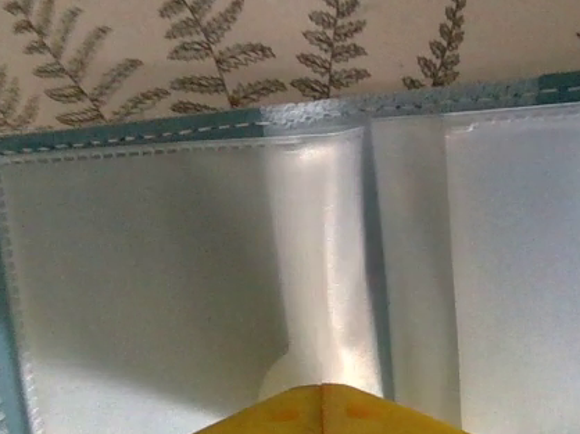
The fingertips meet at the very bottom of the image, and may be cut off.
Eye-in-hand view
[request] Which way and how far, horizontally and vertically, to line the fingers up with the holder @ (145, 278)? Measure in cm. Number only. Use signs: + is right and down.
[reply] [-3, -1]
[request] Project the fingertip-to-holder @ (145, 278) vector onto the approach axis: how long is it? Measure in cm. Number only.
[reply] 2
